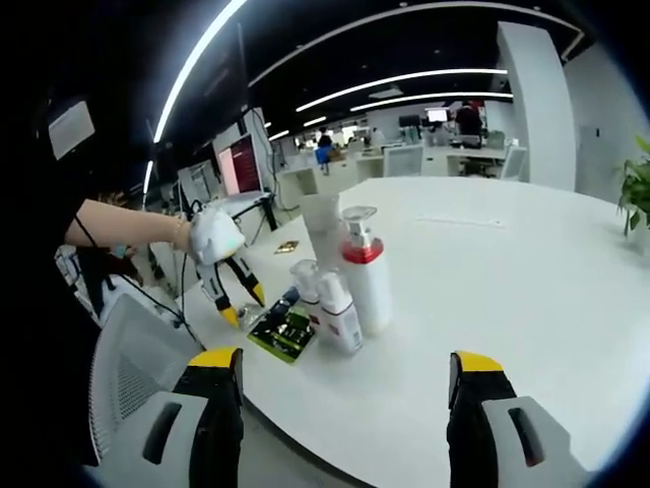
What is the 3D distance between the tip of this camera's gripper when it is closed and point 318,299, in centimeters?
10.4

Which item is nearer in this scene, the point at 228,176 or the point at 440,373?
the point at 440,373

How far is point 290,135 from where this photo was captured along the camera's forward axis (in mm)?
4838

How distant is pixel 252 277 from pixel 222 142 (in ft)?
13.949

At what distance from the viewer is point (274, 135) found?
4791 millimetres

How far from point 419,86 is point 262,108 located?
12.751 ft

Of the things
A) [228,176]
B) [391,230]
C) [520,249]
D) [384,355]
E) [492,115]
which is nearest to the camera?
[384,355]

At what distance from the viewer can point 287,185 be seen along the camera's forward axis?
3.643m

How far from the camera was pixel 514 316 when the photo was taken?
21.8 cm

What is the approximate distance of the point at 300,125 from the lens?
4.737 meters

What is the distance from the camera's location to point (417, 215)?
60.0cm

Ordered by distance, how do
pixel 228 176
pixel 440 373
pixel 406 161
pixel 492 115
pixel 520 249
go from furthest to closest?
pixel 492 115
pixel 406 161
pixel 228 176
pixel 520 249
pixel 440 373

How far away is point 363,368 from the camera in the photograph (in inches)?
9.10

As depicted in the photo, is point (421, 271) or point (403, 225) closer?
point (421, 271)

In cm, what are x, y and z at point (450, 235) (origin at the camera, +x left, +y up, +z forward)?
(-26.9, 4.0, 45.5)

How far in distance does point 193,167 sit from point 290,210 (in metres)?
2.664

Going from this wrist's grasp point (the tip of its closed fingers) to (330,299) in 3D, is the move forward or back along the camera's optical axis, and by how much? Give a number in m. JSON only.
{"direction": "forward", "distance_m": 0.085}

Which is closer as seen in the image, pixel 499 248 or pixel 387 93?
pixel 499 248

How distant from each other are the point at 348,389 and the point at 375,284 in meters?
0.128

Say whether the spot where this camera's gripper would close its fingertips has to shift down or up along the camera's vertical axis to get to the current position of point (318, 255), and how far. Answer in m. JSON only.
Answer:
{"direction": "up", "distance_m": 0.051}

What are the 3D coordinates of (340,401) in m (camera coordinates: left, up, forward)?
(-0.004, -0.166, 0.197)

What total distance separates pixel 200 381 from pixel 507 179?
2.109 meters

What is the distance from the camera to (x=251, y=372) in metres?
0.251

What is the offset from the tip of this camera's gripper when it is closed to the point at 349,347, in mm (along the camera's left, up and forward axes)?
(-4, -59, 113)

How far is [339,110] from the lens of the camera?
457.7 centimetres

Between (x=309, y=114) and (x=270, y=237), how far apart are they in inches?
206.15

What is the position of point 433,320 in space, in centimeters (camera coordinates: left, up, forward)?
(-13.5, -9.6, 26.7)
